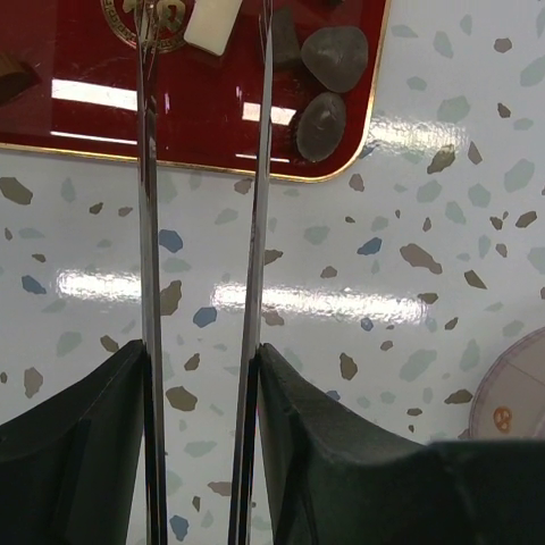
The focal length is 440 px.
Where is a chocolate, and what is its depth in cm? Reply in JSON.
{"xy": [335, 53], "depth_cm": 22.1}
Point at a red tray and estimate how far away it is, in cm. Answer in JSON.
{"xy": [77, 112], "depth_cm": 24.1}
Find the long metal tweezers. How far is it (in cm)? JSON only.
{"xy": [151, 19], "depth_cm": 23.1}
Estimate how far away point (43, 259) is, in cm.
26.0
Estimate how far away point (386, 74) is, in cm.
24.6
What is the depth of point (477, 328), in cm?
28.4
